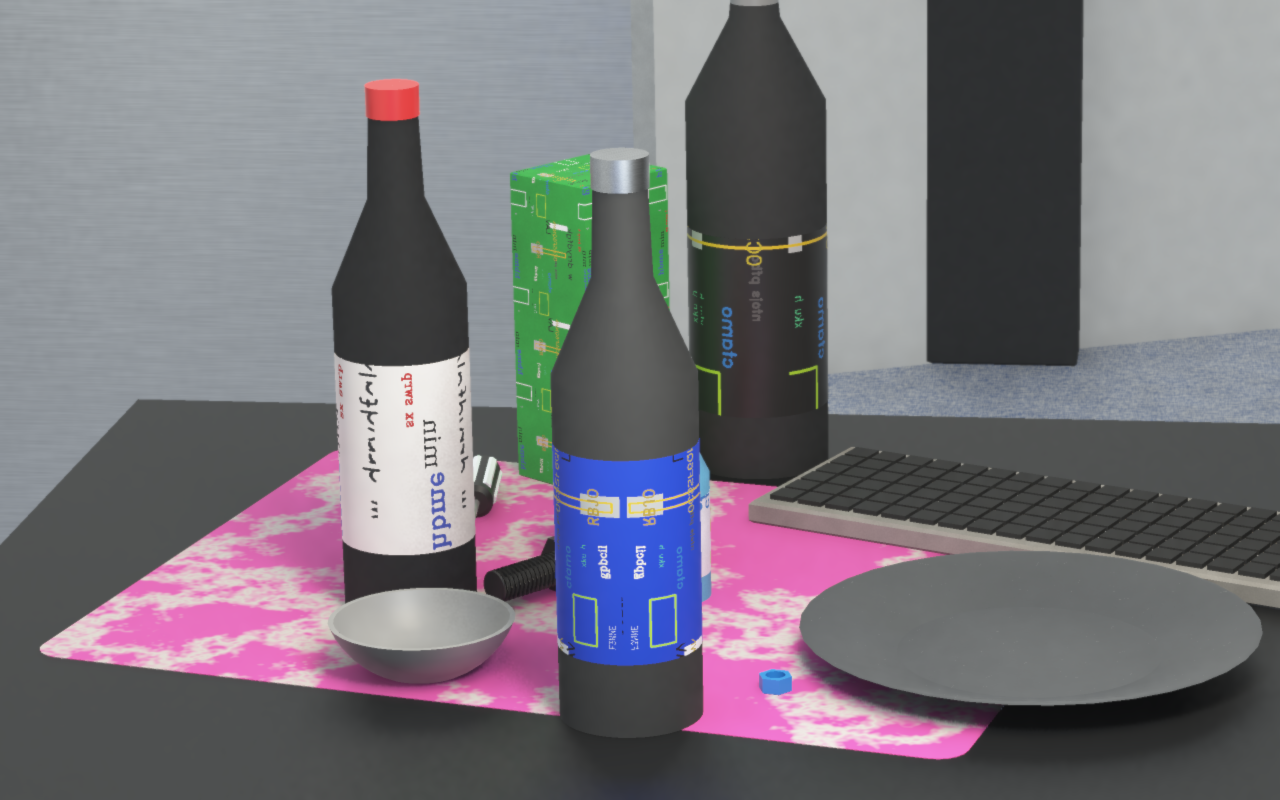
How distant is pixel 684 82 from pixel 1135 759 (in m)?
3.341

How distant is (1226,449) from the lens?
2.492m

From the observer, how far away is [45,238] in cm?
422.7

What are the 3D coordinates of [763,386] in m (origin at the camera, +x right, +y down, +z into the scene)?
(0.077, -0.008, 2.434)

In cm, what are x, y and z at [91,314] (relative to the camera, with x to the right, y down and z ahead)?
(-59.6, -9.3, 424.4)

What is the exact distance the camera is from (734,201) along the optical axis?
240.4 cm

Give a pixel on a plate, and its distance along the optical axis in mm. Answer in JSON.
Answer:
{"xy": [1030, 628], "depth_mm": 2162}

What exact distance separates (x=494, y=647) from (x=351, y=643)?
7.7 centimetres

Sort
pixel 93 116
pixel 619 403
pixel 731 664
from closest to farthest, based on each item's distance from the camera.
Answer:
pixel 619 403 < pixel 731 664 < pixel 93 116

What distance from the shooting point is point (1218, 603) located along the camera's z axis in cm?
215.6

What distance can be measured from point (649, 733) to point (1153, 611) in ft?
1.052

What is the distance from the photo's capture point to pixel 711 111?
2397 millimetres

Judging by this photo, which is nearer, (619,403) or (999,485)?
(619,403)

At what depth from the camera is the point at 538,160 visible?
13.528 ft

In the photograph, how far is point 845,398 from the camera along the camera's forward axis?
5318 mm

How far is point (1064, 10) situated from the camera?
5308 millimetres

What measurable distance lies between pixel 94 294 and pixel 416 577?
2.103m

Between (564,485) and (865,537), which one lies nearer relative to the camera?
(564,485)
